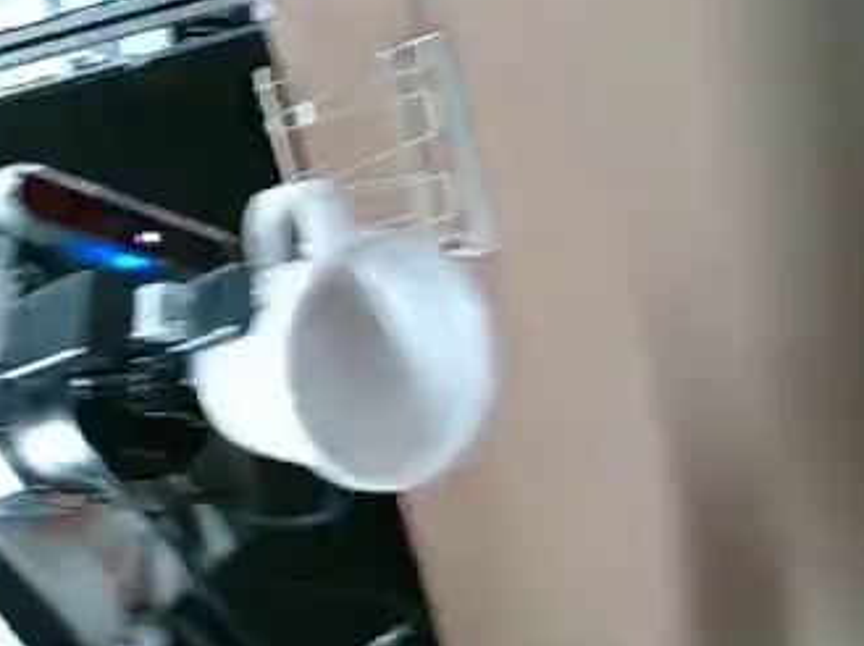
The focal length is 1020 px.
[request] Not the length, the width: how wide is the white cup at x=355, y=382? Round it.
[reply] Approximately 9 centimetres.
